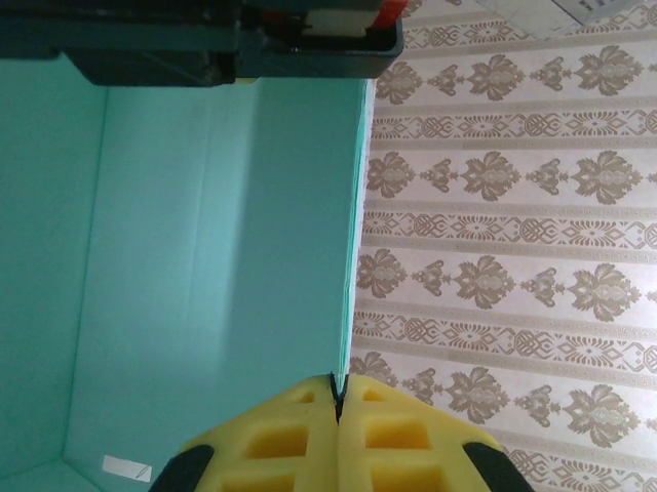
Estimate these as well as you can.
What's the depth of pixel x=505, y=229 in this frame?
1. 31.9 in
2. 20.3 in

2

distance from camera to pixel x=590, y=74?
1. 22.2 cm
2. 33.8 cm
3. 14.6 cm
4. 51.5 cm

4

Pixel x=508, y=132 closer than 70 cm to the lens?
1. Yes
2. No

1

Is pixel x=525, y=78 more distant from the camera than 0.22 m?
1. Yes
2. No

1

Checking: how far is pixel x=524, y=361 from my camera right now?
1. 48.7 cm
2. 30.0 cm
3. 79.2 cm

1

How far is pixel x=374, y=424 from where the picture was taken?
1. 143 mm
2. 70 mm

2

